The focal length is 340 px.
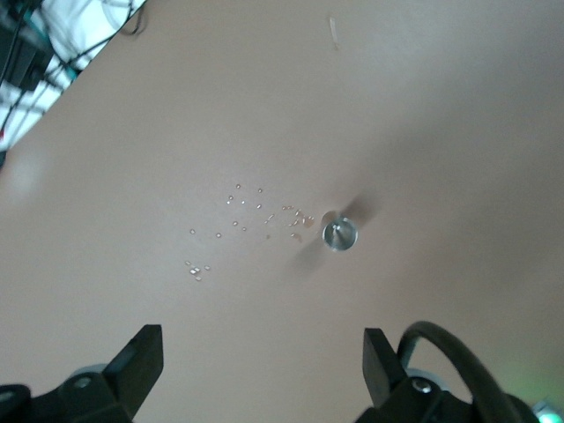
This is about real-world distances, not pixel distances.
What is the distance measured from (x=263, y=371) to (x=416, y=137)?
0.505 metres

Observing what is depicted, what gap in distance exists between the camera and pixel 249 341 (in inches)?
25.04

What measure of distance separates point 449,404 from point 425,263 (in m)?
0.538

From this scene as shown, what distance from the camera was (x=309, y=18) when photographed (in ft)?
1.838

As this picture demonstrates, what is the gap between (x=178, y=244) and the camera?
24.38 inches

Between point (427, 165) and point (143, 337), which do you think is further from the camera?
point (427, 165)

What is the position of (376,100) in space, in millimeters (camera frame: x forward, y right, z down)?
(571, 154, -192)

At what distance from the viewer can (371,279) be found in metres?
0.609

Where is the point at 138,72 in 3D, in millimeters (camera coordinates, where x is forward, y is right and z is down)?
(586, -252, -246)

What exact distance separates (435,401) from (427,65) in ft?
1.917

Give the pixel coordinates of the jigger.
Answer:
(339, 233)

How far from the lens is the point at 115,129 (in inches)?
23.62

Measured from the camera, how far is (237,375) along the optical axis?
0.646 m

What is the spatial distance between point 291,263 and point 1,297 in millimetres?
562

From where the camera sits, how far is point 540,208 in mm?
579

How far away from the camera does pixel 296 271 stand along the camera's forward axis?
2.015ft
